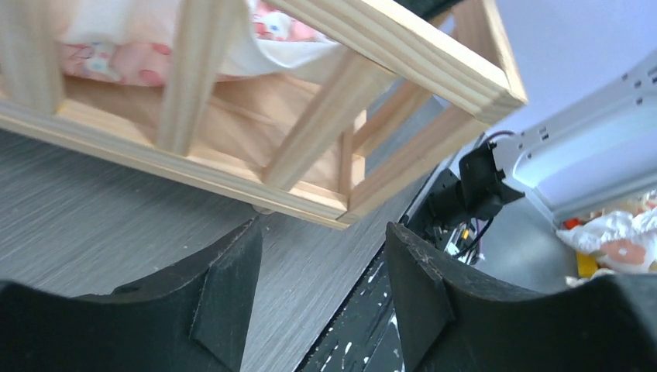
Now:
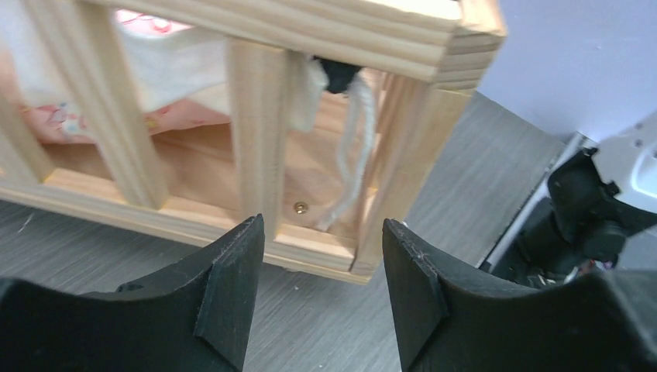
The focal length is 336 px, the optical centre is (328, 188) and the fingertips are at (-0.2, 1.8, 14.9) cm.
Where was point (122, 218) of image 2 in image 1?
[137, 159]
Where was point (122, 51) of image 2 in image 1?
[238, 36]
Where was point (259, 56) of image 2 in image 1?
[375, 73]
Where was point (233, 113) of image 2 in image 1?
[326, 101]
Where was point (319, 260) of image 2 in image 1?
[315, 209]
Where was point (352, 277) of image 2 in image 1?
[336, 223]
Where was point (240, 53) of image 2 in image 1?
[364, 68]
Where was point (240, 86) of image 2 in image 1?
[346, 86]
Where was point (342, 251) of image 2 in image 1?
[337, 204]
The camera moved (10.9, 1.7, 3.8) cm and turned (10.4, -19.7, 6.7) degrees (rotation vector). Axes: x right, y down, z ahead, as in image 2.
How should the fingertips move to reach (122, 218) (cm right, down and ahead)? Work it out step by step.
In image 1: (137, 159)
Lens distortion: small
With the camera's turn undone = (137, 159) rotated by (-10.4, 19.7, -6.7) degrees = (270, 234)
Parallax in x = 270 − 122 = 148 px
Pixels from centre = 270 − 328 = -58 px
Depth = (focal length × move right − pixels from centre × move ahead) / parallax = (336 × 10.9 − (-58) × 3.8) / 148 = (3662.4 − (-220.4)) / 148 = 3882.8 / 148 = 26.2 cm
Right of the camera = (x − centre x) × depth / focal length = (122 − 328) × 26.2 / 336 = -16.1 cm
Down from the camera = (y − centre y) × depth / focal length = (218 − 188) × 26.2 / 336 = 2.3 cm
From the fingertips = (right, down, depth) − fingertips = (-16.1, 2.3, 26.2) − (-0.2, 1.8, 14.9) = (-15.9, 0.5, 11.3) cm
Is that point where the fingertips would close? no
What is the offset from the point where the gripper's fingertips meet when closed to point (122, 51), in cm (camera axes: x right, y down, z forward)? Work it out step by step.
In image 1: (238, 36)
Lens distortion: small
With the camera's turn undone = (238, 36) rotated by (-10.4, 19.7, -6.7) degrees = (345, 113)
Parallax in x = 345 − 122 = 223 px
Pixels from centre = 345 − 328 = 17 px
Depth = (focal length × move right − pixels from centre × move ahead) / parallax = (336 × 10.9 − 17 × 3.8) / 223 = (3662.4 − 64.6) / 223 = 3597.8 / 223 = 16.1 cm
Right of the camera = (x − centre x) × depth / focal length = (122 − 328) × 16.1 / 336 = -9.9 cm
Down from the camera = (y − centre y) × depth / focal length = (51 − 188) × 16.1 / 336 = -6.6 cm
From the fingertips = (right, down, depth) − fingertips = (-9.9, -6.6, 16.1) − (-0.2, 1.8, 14.9) = (-9.7, -8.4, 1.2) cm
Is that point where the fingertips would close? no
